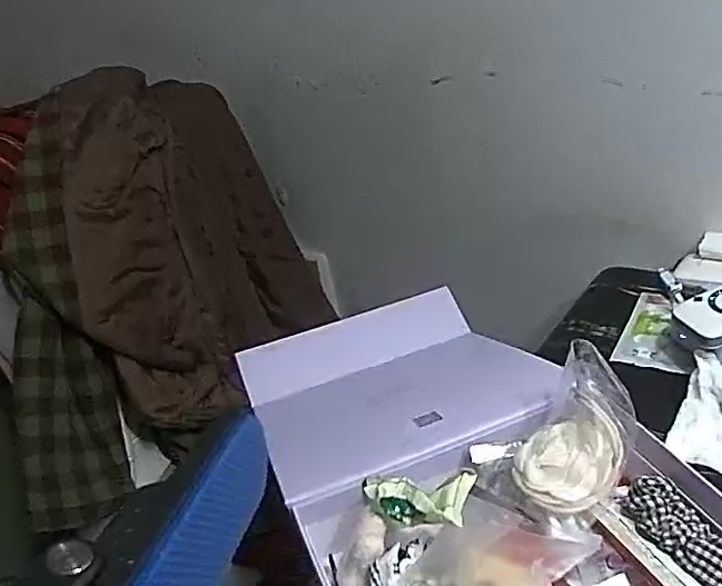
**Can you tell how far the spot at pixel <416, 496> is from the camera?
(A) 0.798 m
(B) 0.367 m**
B

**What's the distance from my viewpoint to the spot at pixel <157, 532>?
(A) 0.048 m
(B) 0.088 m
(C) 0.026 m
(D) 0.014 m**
B

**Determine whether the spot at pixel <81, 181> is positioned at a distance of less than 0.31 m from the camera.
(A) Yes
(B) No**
B

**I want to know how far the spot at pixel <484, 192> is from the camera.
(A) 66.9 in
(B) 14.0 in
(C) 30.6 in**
C

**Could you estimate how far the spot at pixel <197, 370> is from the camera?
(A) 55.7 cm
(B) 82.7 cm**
B

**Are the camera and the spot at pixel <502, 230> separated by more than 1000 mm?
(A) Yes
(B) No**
B

